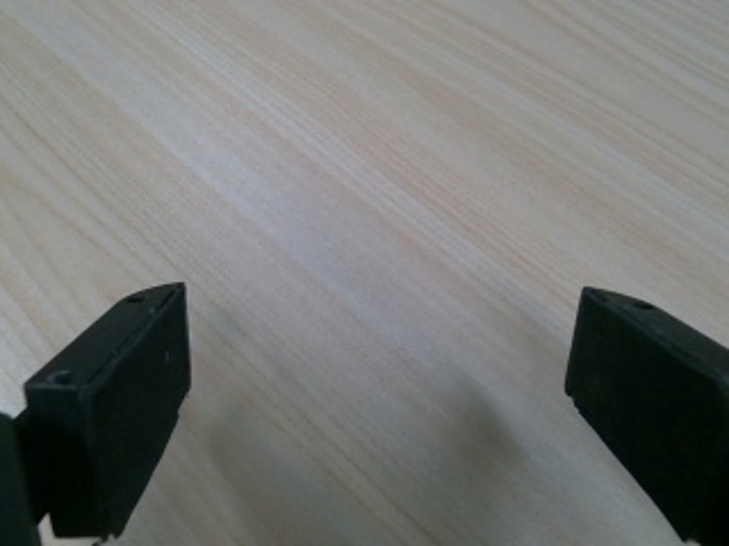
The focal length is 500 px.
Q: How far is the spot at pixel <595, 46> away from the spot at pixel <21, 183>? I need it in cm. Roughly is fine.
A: about 20 cm
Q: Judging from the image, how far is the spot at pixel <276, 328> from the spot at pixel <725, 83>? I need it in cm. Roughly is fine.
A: about 19 cm
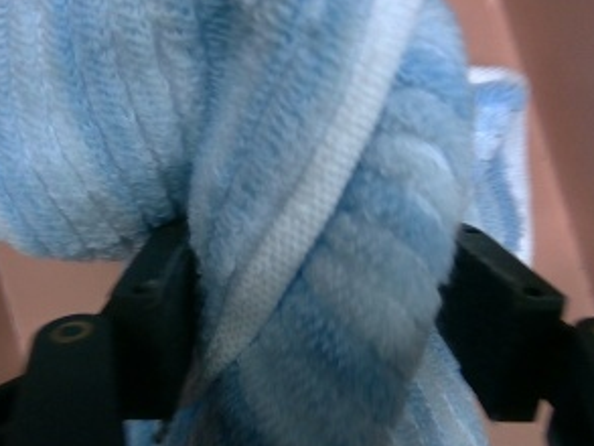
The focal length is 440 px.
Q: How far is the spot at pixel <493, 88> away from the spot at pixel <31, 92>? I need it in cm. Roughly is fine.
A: about 12 cm
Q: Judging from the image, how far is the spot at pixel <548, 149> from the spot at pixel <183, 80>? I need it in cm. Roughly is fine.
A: about 12 cm
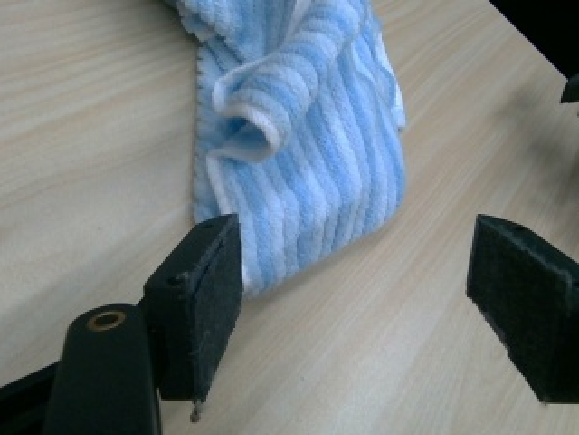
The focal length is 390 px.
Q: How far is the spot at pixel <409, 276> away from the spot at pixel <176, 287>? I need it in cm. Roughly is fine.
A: about 15 cm
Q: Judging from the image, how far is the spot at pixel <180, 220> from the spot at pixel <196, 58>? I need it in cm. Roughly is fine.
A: about 9 cm
